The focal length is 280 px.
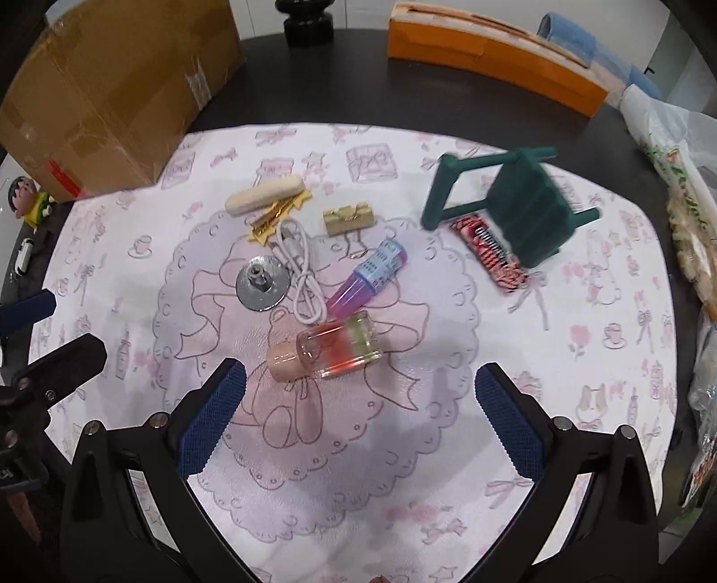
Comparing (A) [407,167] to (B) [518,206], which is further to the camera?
(A) [407,167]

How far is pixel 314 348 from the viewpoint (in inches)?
5.54

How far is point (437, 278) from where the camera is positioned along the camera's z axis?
17.2cm

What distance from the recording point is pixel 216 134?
0.231 meters

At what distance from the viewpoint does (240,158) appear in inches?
8.42

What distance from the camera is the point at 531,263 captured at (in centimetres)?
16.1

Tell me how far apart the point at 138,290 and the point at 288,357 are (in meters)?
0.152

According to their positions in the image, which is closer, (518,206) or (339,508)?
(339,508)

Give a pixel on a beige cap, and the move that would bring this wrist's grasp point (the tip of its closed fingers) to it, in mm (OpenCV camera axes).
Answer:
[284,362], offset (-40, 4, 7)

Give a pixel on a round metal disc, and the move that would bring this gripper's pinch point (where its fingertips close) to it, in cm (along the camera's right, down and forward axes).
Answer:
(262, 283), offset (-6.3, -3.7, 3.9)

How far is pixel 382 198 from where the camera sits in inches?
7.63

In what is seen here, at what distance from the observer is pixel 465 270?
0.174 meters

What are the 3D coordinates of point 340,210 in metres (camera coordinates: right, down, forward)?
(-0.013, -0.050, 0.183)

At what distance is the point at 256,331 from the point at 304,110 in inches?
8.52

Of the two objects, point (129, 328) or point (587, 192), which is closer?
point (129, 328)

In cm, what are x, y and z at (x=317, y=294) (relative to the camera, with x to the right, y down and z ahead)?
(-2.5, 0.6, 15.9)

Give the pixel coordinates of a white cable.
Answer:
(303, 274)

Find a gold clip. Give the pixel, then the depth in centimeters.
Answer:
(348, 219), 17.5 centimeters

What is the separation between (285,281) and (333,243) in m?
0.041

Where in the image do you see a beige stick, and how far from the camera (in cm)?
(265,200), 18.5 cm

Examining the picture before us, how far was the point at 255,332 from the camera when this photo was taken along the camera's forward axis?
0.162 m

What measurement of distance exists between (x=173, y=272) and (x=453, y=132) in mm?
270

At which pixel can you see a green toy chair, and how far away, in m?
[516,206], 0.154 m
